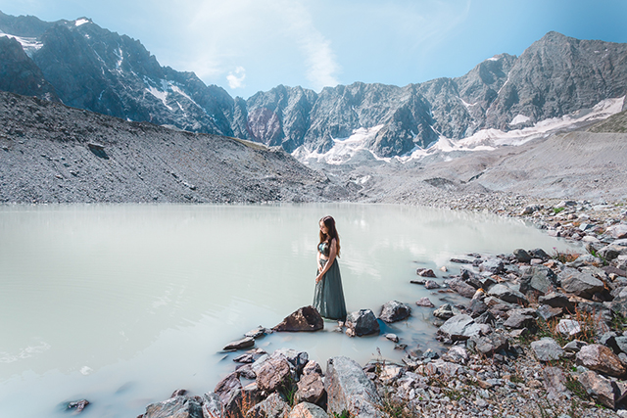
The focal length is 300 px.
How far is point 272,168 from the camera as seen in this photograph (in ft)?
225

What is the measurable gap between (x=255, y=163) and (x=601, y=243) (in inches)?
2346

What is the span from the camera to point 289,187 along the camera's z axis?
62.2 m

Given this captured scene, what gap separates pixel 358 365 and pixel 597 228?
19562 millimetres

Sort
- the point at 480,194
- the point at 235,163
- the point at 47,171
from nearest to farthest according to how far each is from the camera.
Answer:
the point at 47,171 → the point at 480,194 → the point at 235,163

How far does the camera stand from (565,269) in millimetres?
7430

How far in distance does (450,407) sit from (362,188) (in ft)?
245

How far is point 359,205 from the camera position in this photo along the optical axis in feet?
185

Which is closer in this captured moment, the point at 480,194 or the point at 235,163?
the point at 480,194

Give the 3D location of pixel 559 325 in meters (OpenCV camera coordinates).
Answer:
(4.03, 1.91, 4.88)

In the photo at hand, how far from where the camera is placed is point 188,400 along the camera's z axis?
3.29 m

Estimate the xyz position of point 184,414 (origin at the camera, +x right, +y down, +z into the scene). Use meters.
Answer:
(-1.30, 2.08, 3.02)

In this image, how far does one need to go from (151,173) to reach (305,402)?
50.4 meters

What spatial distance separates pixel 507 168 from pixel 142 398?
257ft

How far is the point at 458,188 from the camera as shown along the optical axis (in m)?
60.4

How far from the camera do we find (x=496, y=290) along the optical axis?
6852 millimetres

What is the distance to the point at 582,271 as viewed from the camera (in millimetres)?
7152

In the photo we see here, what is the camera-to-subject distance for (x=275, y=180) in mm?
62062

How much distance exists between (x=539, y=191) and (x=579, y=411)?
166ft

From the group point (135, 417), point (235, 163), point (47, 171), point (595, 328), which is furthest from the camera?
point (235, 163)

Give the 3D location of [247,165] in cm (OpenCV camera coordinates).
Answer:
(-1403, -915, 6331)

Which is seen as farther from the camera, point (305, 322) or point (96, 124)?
point (96, 124)

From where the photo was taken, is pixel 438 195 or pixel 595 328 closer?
pixel 595 328
